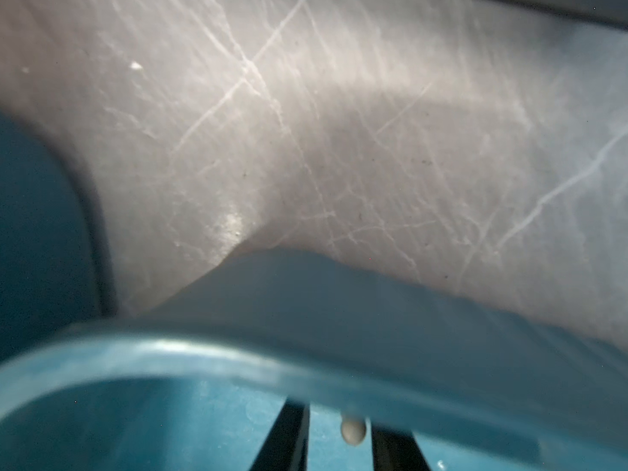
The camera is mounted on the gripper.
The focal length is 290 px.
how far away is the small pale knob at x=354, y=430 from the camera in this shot The camera is 9.0 cm from the small pale knob at x=354, y=430.
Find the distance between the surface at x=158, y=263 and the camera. Approximately 11.1 cm.
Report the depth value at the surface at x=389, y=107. It's 8.5 cm away.
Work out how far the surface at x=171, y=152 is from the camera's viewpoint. Roughly 9.9 cm.
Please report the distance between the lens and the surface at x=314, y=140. The depth is 9.1 cm.
